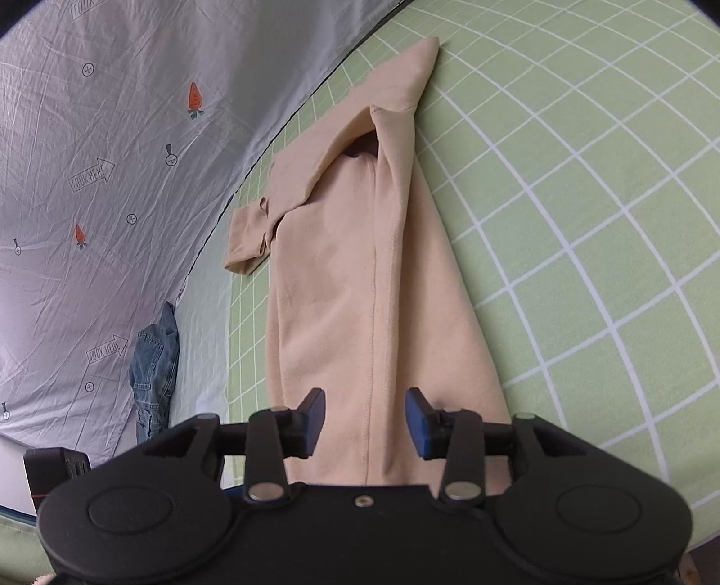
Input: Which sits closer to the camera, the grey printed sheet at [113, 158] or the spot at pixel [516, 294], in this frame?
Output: The spot at pixel [516, 294]
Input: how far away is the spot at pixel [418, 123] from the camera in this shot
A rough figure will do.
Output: 25 centimetres
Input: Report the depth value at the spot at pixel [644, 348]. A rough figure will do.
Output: 11 centimetres
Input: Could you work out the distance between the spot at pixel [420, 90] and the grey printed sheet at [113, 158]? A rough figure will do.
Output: 63 centimetres
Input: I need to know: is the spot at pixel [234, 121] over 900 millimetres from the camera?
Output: No
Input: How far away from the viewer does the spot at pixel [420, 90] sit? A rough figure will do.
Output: 25 centimetres
